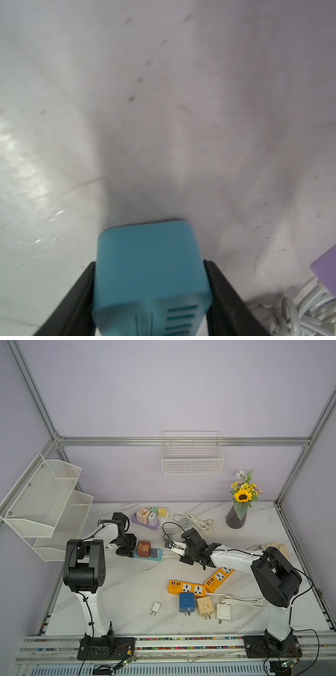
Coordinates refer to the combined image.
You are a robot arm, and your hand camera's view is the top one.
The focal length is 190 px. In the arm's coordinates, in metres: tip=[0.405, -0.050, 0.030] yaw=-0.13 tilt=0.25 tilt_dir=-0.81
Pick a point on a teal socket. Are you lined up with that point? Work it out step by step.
Teal socket: at (147, 255)
Going straight down, the gripper lands at: (154, 271)
Gap right in the image ≈ -0.003 m
Gap up in the image ≈ 0.019 m
Image right, in the arm's axes = (cos(yaw), sin(yaw)) = (cos(-0.13), sin(-0.13)) = (0.992, -0.130)
Image up, in the arm's axes = (-sin(yaw), cos(yaw)) = (0.130, 0.992)
Move = gap right * image right + gap up * image up = -0.003 * (0.992, -0.130) + 0.019 * (0.130, 0.992) = (-0.001, 0.019) m
Goal = tip + move = (0.405, -0.050) + (-0.001, 0.019) = (0.404, -0.031) m
Distance to move = sqrt((-0.001)^2 + 0.019^2) = 0.019 m
Lined up (within 0.02 m)? 0.019 < 0.02, so yes
